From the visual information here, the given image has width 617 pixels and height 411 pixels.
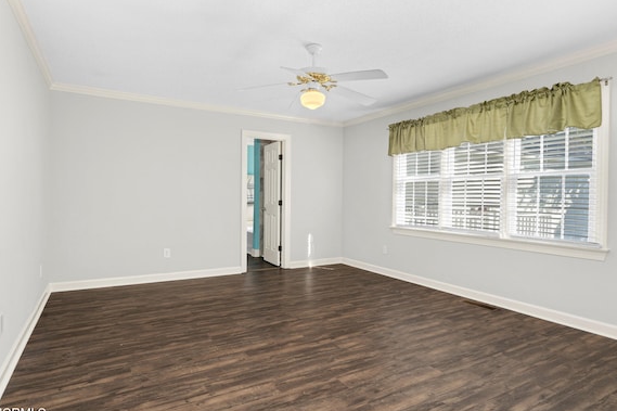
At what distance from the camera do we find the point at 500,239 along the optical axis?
160 inches

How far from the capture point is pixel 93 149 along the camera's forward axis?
4508 mm

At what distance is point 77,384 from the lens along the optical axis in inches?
87.5

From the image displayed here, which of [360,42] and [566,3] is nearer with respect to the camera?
[566,3]

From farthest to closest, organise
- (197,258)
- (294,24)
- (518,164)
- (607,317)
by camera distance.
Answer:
(197,258)
(518,164)
(607,317)
(294,24)

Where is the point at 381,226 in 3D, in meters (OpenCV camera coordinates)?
(1.16, 0.33, 5.73)

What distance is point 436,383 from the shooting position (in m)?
2.38

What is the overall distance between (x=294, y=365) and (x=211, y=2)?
2652mm

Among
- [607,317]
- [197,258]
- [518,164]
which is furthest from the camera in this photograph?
[197,258]

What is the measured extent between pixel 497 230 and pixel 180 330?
3577 mm

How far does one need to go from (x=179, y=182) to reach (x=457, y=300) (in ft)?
13.1

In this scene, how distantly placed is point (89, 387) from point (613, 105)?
4664 mm

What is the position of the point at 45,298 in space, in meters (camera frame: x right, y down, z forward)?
(-2.99, 1.06, 3.91)

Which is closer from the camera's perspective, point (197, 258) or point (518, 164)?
point (518, 164)

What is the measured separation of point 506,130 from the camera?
12.9 ft

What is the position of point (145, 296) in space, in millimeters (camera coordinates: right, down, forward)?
(-1970, 1100, 4212)

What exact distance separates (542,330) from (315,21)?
3413 mm

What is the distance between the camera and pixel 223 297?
4.25m

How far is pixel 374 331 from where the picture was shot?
3.27 meters

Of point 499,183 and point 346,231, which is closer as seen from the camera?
point 499,183

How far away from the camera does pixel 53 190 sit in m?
4.28

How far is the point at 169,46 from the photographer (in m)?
3.15

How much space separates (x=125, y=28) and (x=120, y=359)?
2.61 meters
